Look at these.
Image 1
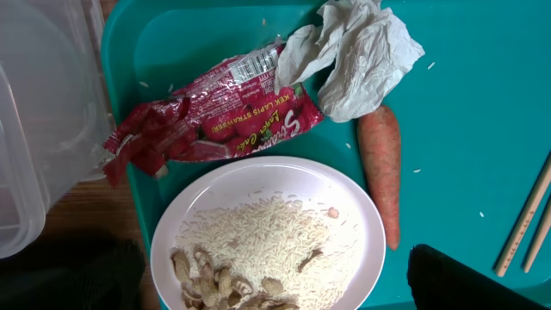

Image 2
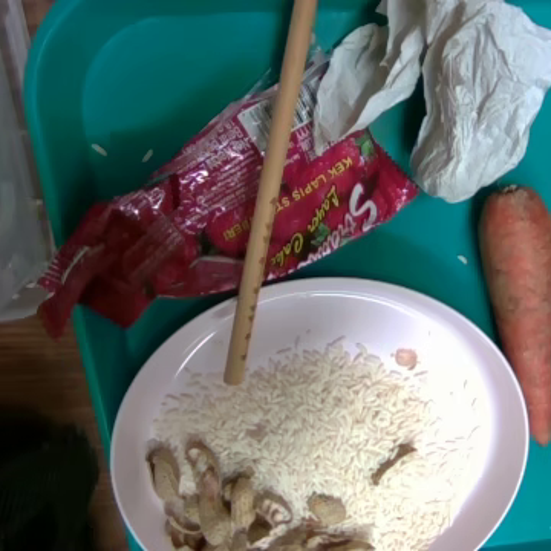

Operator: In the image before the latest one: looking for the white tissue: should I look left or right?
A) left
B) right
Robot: B
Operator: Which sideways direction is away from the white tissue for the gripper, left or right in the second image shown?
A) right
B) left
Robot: B
